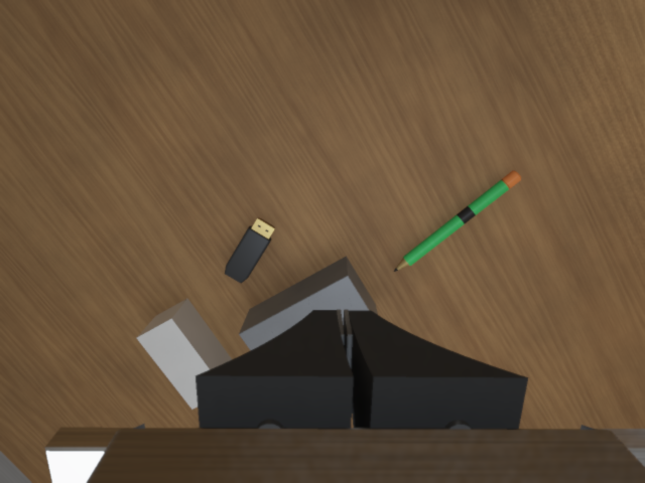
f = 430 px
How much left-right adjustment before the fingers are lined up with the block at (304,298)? left: 1.5 cm
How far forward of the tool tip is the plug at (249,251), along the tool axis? 16.3 cm
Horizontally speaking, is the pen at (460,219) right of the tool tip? yes
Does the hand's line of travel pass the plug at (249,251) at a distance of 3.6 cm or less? no
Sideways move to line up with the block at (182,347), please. left: 10.0 cm
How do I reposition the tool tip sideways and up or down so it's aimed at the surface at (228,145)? left: 6.6 cm, up: 4.5 cm
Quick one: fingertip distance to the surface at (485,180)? 19.8 cm
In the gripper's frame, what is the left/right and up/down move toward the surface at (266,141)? left: 4.0 cm, up: 4.8 cm
